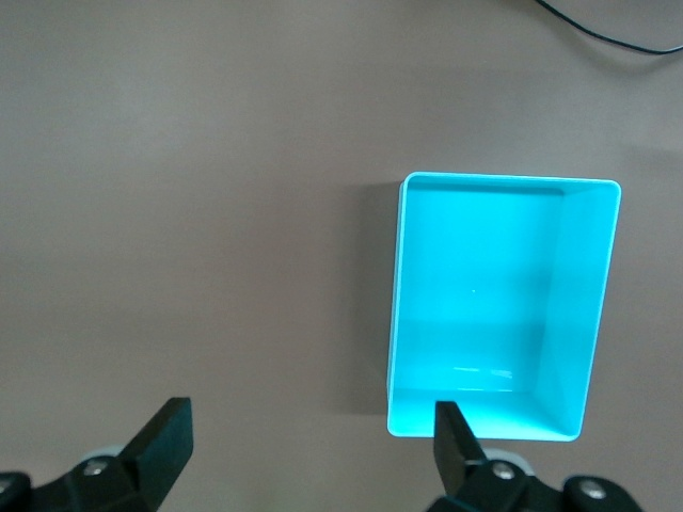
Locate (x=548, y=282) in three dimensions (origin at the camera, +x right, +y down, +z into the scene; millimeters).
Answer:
(285, 34, 575)

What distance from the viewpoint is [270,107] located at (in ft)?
1.733

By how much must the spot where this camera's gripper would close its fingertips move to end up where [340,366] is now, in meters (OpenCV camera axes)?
(0.006, 0.097, 0.432)

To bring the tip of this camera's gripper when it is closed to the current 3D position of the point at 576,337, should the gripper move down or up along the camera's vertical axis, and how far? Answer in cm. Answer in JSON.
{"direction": "down", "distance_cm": 4.2}

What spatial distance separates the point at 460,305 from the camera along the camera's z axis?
580mm

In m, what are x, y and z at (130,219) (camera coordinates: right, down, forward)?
(-0.287, -0.052, 0.554)

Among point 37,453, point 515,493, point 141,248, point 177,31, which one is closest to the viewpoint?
point 515,493

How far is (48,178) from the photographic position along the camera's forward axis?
0.543 metres

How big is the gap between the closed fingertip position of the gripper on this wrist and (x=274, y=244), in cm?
41.4

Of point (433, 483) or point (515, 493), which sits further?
point (433, 483)

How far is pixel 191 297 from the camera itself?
1.885ft

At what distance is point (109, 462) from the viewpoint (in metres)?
0.107

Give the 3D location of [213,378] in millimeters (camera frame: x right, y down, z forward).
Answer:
(-189, 175, 598)

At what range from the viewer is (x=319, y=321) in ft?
1.913

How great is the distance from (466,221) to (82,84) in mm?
529

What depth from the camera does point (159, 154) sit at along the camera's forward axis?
0.538 metres

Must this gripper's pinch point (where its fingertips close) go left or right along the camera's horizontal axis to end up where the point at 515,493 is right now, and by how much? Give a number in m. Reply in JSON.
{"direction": "right", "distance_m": 0.051}

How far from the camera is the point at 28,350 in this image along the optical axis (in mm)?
588

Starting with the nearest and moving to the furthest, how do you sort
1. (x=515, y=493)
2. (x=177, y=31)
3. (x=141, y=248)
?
(x=515, y=493) < (x=177, y=31) < (x=141, y=248)

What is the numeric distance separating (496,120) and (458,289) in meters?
0.231

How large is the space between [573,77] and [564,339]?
0.341 m

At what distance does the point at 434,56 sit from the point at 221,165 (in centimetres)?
30.7

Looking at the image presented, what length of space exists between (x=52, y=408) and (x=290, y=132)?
0.533 m

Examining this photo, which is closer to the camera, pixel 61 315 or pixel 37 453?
pixel 61 315

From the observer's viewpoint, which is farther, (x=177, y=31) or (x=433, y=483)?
(x=433, y=483)

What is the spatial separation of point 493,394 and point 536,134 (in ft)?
1.208

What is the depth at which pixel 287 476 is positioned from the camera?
0.630 meters
